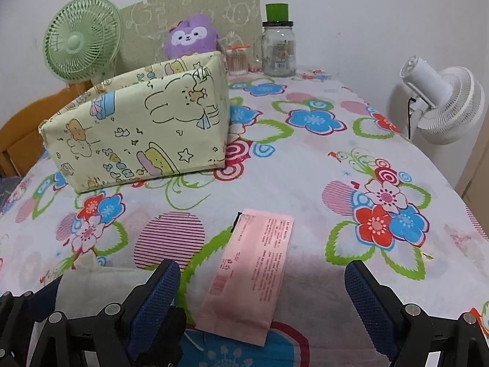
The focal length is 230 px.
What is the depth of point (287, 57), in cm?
43.8
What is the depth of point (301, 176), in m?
0.20
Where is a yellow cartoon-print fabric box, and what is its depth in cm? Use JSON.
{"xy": [156, 120], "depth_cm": 16.4}
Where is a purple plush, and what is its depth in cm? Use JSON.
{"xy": [195, 34], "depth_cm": 42.0}
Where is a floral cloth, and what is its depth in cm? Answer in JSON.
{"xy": [309, 152], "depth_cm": 22.9}
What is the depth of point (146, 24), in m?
0.43
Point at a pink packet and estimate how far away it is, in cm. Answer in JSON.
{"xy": [238, 306], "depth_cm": 11.2}
